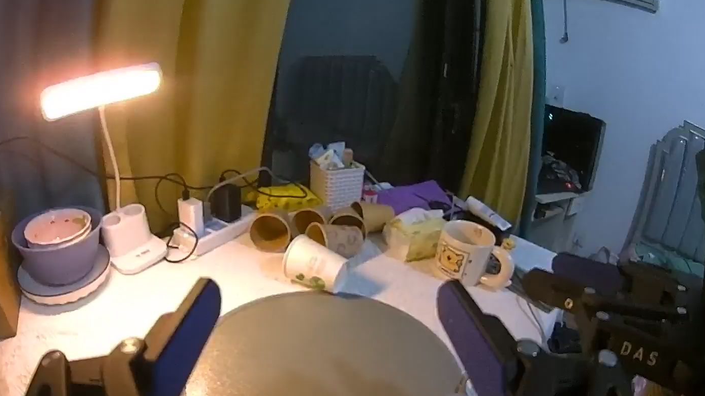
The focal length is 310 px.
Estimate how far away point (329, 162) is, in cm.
67.1
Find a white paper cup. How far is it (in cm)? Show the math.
Pixel: (315, 264)
Endpoints: (286, 250), (335, 281)
Size in pixels = √((335 - 286)² + (281 - 250)²) = 58 px
Actual size ≈ 8.4 cm
Distance from the camera = focal length · actual size / size in pixels = 310 · 8.4 / 58 = 44.9 cm
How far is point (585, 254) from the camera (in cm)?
159.1
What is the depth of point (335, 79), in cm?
91.5
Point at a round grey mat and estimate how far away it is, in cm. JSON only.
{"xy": [324, 395], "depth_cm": 27.0}
